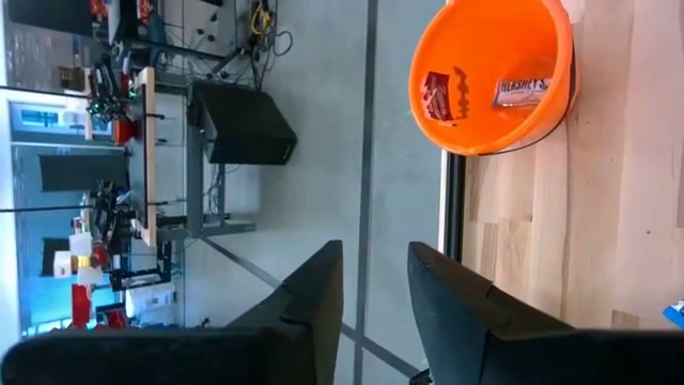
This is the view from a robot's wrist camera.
Operator: remaining fingertip advance to the orange basket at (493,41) (millimetres)? Reply in plain English.
Robot: About 340 mm along the axis.
Operator: Across and up/down, how far is the orange basket from where the TCP is pointing (millimetres)? Reply in plain English.
Robot: Shift it 160 mm to the right and 88 mm up.
